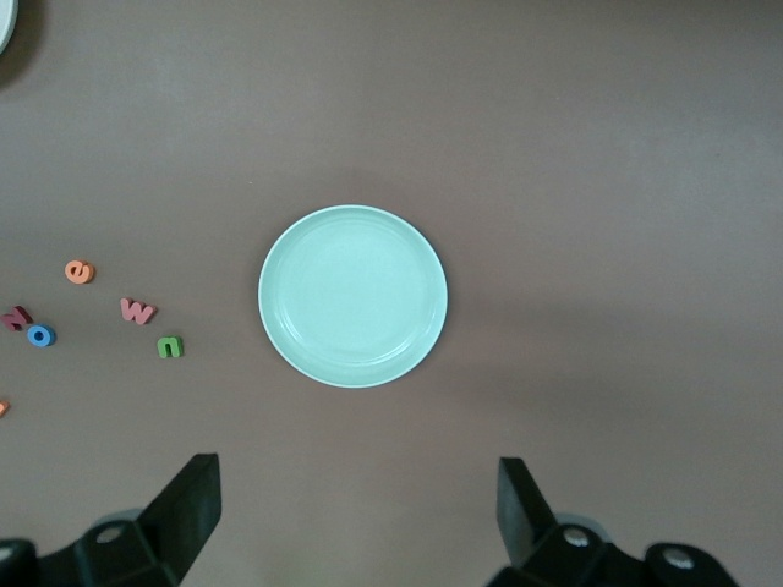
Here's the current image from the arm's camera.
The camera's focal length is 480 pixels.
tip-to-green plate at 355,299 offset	3 centimeters to the left, 1 centimeter up and 36 centimeters forward
